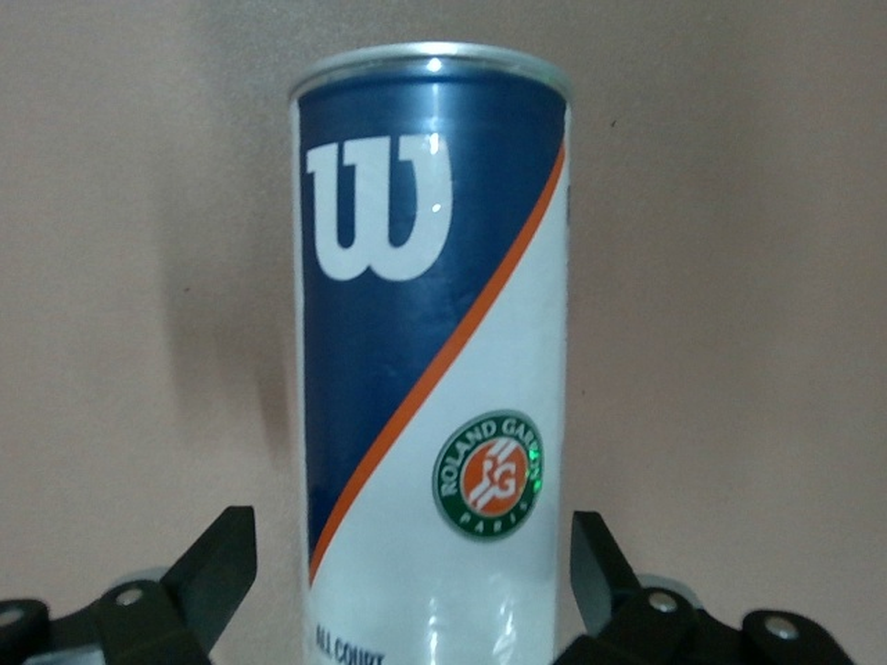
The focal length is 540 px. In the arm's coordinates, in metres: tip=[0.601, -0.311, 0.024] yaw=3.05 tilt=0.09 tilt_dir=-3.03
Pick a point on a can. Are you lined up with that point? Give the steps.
Can: pixel (433, 172)
Where the gripper would land: (414, 541)
Error right in the picture ≈ 0.005 m
Error up in the picture ≈ 0.099 m
Picture right, in the arm's axes = (cos(yaw), sin(yaw)) = (cos(3.05), sin(3.05)) = (-0.996, 0.091)
Picture up, in the arm's axes = (-sin(yaw), cos(yaw)) = (-0.091, -0.996)
Move = error right × picture right + error up × picture up = 0.005 × (-0.996, 0.091) + 0.099 × (-0.091, -0.996) = (-0.014, -0.098) m
New position = tip + move = (0.601, -0.311) + (-0.014, -0.098) = (0.587, -0.409) m
Distance to move = √((-0.014)² + (-0.098)²) = 0.099 m
Lined up (within 0.02 m)? 0.099 ≥ 0.02, so no
